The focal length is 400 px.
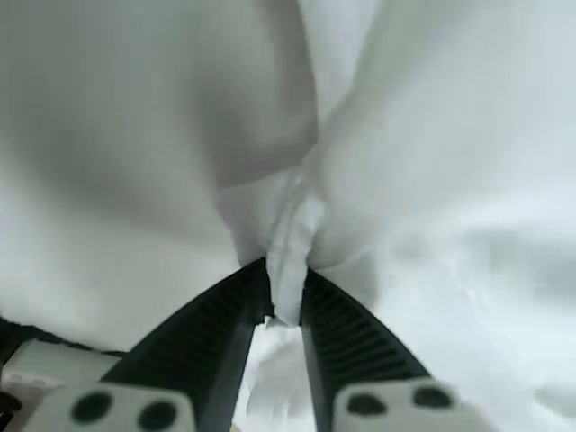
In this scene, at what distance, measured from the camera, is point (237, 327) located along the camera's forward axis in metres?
0.098

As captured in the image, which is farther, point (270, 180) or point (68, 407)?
point (270, 180)

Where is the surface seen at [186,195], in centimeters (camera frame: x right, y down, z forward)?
(-3.0, -0.6, 10.9)

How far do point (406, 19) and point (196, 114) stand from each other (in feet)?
0.160

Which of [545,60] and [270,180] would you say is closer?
[545,60]

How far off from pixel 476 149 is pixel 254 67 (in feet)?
0.171

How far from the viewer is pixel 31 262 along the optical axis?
0.466 feet

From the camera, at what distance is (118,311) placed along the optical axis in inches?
5.91

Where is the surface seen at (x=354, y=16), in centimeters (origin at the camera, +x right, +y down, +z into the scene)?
(1.1, -3.8, 7.8)

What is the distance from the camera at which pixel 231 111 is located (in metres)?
0.091

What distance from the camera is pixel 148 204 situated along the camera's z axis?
0.115 metres

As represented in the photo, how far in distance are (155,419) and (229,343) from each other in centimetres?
2.5

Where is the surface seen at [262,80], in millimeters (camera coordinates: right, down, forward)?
(-7, -29, 86)

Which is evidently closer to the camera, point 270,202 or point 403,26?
point 403,26

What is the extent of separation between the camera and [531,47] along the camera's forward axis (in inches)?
2.94

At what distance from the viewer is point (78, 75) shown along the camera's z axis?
93mm

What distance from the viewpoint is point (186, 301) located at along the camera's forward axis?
0.138 m

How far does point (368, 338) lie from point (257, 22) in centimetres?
7.3

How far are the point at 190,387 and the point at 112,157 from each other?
0.062 meters

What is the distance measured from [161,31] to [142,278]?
0.269 feet

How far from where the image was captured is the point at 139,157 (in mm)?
105
